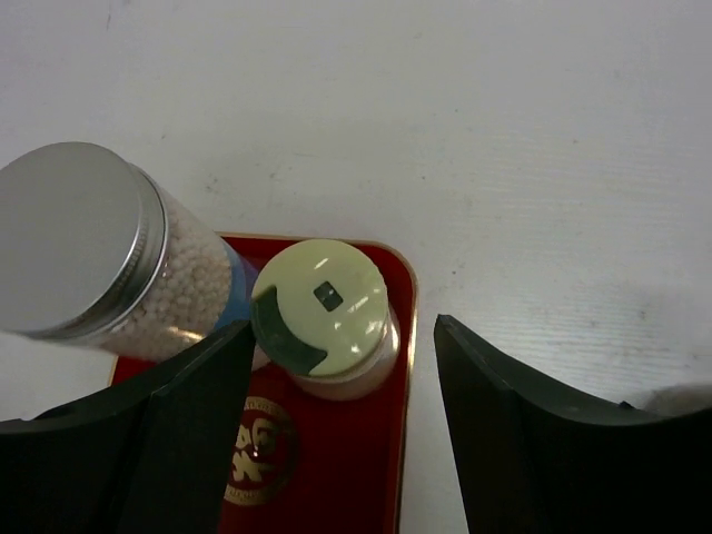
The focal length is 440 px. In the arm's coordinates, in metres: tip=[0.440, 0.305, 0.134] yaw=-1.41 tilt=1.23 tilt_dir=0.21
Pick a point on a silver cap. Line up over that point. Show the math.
Silver cap: pixel (82, 217)
Spot straight below the gripper: (343, 327)
Gap right in the image ≈ -0.063 m
Gap up in the image ≈ 0.022 m
Image right, in the arm's axes = (cos(yaw), sin(yaw)) = (cos(-1.41), sin(-1.41)) = (0.160, -0.987)
Image up, in the arm's axes = (-sin(yaw), cos(yaw)) = (0.987, 0.160)
Move = gap right · image right + gap up · image up = -0.063 · (0.160, -0.987) + 0.022 · (0.987, 0.160) = (0.012, 0.066) m
New position = tip + move = (0.440, 0.305) + (0.012, 0.066) = (0.452, 0.371) m
Distance to move = √(0.012² + 0.066²) = 0.067 m
Already lined up (within 0.02 m)? 0.067 ≥ 0.02, so no
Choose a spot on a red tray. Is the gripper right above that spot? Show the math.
Red tray: pixel (325, 473)
Spot straight below the gripper: (343, 327)
Gap right in the image ≈ -0.029 m
Gap up in the image ≈ -0.053 m
Image right, in the arm's axes = (cos(yaw), sin(yaw)) = (cos(-1.41), sin(-1.41)) = (0.160, -0.987)
Image up, in the arm's axes = (-sin(yaw), cos(yaw)) = (0.987, 0.160)
Move = gap right · image right + gap up · image up = -0.029 · (0.160, -0.987) + (-0.053) · (0.987, 0.160) = (-0.057, 0.020) m
New position = tip + move = (0.440, 0.305) + (-0.057, 0.020) = (0.383, 0.325) m
Distance to move = √((-0.057)² + 0.020²) = 0.060 m
Lined up (within 0.02 m)? 0.060 ≥ 0.02, so no
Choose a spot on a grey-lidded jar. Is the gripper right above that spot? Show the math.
Grey-lidded jar: pixel (109, 266)
Spot straight below the gripper: (343, 327)
Gap right in the image ≈ -0.053 m
Gap up in the image ≈ 0.008 m
Image right, in the arm's axes = (cos(yaw), sin(yaw)) = (cos(-1.41), sin(-1.41)) = (0.160, -0.987)
Image up, in the arm's axes = (-sin(yaw), cos(yaw)) = (0.987, 0.160)
Move = gap right · image right + gap up · image up = -0.053 · (0.160, -0.987) + 0.008 · (0.987, 0.160) = (-0.001, 0.054) m
New position = tip + move = (0.440, 0.305) + (-0.001, 0.054) = (0.439, 0.359) m
Distance to move = √((-0.001)² + 0.054²) = 0.054 m
Lined up (within 0.02 m)? 0.054 ≥ 0.02, so no
